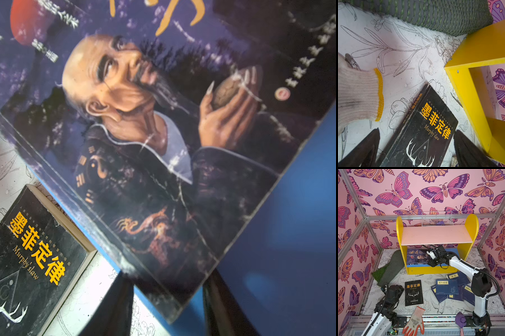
Along the gripper's pointing direction, the purple book located at x=134, y=131 lies ahead of the fingertips by 2 cm.
The end-effector-frame vertical offset from the gripper line to the purple book located at x=134, y=131 comes out to 6 cm up.
The lateral correction needed for the purple book located at x=134, y=131 is to the left.
